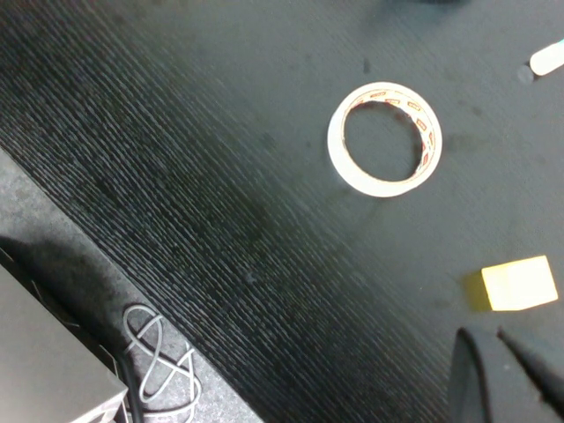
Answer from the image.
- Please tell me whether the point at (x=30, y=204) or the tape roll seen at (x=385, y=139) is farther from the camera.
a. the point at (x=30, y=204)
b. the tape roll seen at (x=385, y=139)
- a.
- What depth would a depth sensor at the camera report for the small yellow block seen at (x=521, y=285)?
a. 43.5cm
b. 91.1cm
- a.
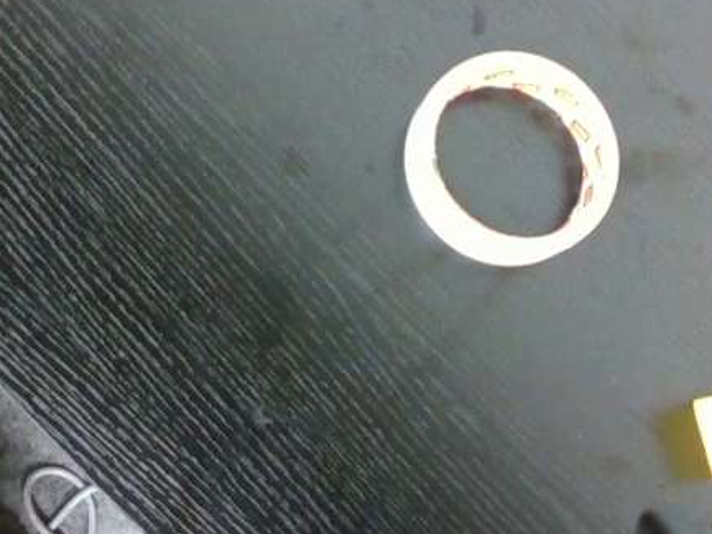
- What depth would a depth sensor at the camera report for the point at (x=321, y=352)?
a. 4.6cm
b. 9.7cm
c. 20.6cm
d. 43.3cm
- d.
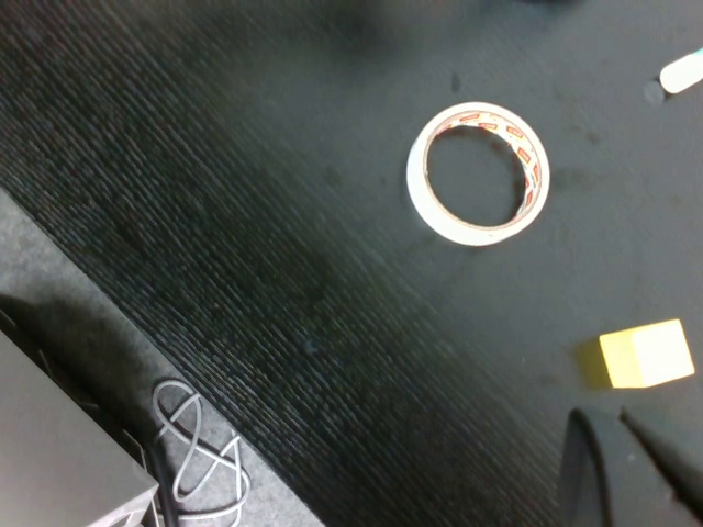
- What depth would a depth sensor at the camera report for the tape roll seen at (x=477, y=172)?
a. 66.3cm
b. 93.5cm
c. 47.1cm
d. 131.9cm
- c.
